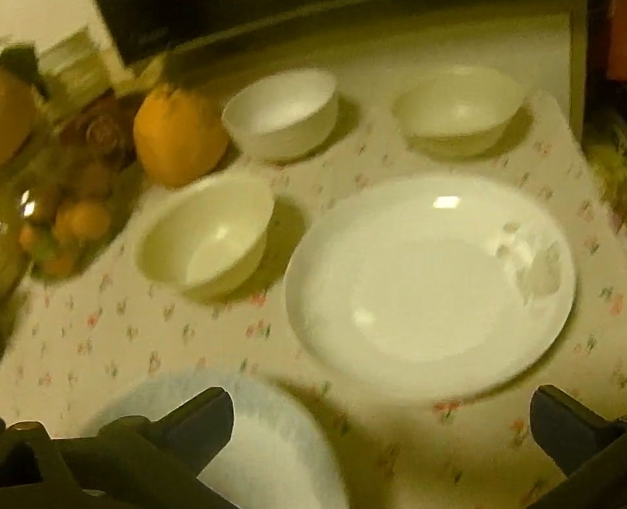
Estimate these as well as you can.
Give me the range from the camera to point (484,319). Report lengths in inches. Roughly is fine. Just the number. 11
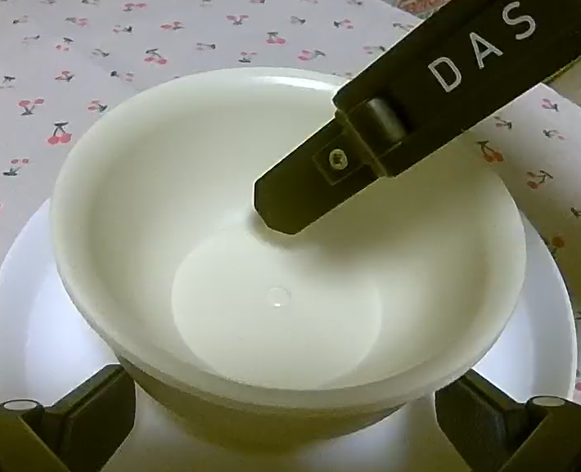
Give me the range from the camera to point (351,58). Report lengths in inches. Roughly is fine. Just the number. 14
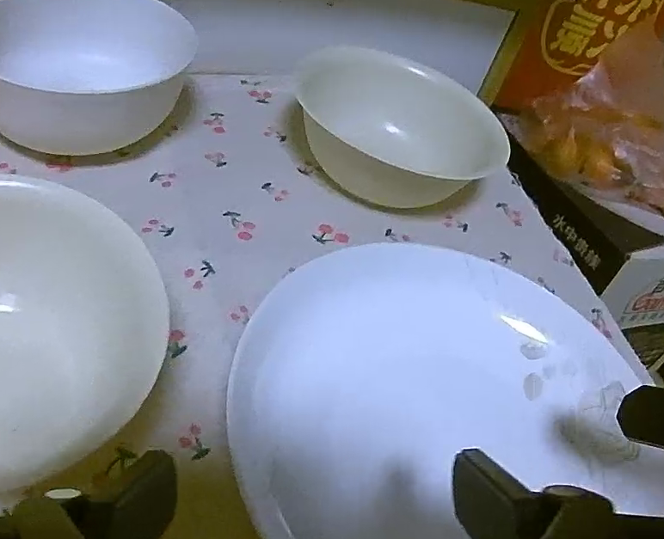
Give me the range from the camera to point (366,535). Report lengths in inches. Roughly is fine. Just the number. 8
